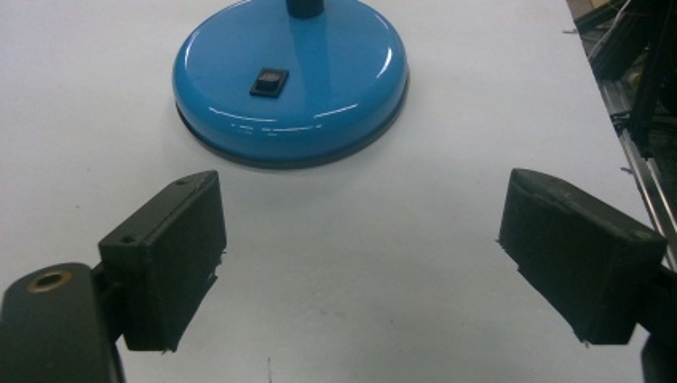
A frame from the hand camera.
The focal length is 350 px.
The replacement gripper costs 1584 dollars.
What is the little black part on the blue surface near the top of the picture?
A rocker switch

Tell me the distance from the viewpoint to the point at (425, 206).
16.8 cm.

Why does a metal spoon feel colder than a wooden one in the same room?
Metal conducts heat away from your hand faster than wood does.

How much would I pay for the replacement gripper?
1584 dollars

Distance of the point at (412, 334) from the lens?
13.6 cm.

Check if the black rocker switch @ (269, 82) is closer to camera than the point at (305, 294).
Nope.

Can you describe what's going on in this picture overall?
A shiny, round blue base with a dark stem sits on a white work surface. Two black gripper fingers reach in from the left and right with an open gap between them. Some dark clutter and a metal rail can be seen beyond the surface's edge at the right.

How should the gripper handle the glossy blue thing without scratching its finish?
Hold it gently by the dark stem and lift it rather than dragging it.

